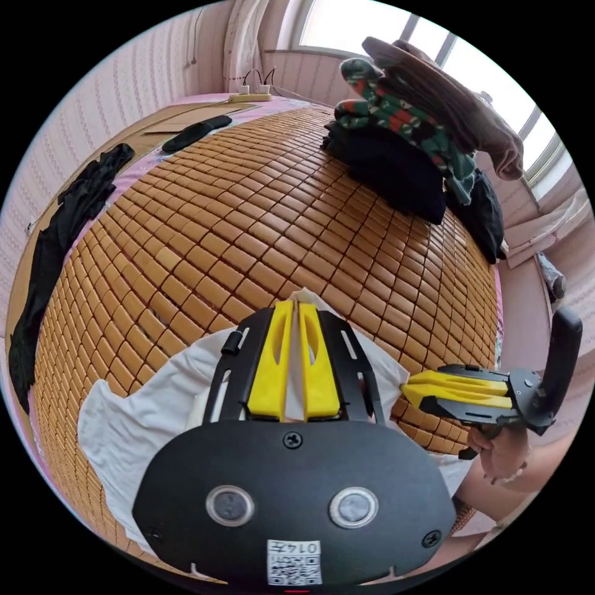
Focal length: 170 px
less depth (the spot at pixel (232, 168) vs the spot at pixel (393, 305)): spot at pixel (393, 305)
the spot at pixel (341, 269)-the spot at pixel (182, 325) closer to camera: spot at pixel (182, 325)
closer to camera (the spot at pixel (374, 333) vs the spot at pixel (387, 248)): spot at pixel (374, 333)
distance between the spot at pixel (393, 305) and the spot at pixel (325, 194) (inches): 8.7
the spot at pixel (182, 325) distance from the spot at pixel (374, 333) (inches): 9.3
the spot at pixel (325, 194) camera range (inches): 10.8
